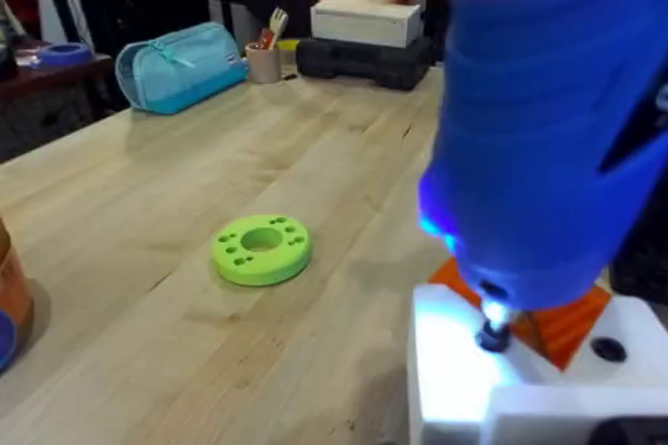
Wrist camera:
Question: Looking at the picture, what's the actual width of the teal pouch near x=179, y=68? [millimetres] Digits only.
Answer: 113

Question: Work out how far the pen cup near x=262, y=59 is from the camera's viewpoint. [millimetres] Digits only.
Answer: 802

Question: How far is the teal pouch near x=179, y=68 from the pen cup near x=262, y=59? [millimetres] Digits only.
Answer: 157

